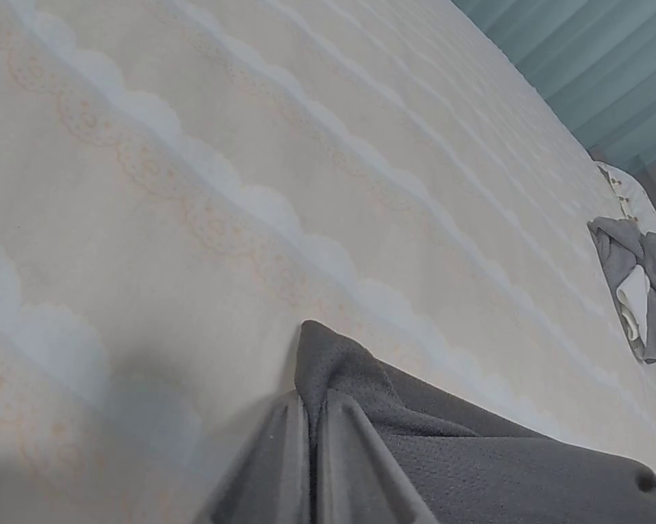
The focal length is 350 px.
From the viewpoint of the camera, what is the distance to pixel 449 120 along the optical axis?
0.28 m

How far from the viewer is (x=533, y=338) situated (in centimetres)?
21.1

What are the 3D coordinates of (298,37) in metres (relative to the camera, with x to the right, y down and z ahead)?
(-0.017, -0.140, 0.194)

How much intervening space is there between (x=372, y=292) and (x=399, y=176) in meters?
0.08

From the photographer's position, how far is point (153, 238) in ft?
0.32

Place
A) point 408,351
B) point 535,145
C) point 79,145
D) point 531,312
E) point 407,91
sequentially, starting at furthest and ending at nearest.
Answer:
point 535,145 → point 407,91 → point 531,312 → point 408,351 → point 79,145

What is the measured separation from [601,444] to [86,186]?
13.93 inches

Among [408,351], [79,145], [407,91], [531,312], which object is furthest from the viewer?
[407,91]

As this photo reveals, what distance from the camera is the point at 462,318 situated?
0.562ft

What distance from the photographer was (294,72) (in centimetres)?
17.3

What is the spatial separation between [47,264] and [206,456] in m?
0.06

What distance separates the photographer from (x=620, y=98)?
113.7 centimetres

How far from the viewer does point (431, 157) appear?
0.22 meters

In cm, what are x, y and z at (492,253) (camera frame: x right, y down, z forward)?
(10.7, -0.4, 22.0)

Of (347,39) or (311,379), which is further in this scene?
(347,39)

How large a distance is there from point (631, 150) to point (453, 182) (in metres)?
1.73

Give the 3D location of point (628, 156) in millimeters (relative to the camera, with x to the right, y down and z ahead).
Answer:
(1403, -441, 1299)

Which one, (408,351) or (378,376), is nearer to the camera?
(378,376)

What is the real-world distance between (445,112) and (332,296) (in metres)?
0.23

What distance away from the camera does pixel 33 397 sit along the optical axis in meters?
0.06

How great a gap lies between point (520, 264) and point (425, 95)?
15.7cm

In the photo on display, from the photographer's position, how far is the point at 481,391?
15.8cm

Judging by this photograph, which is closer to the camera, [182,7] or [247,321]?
[247,321]
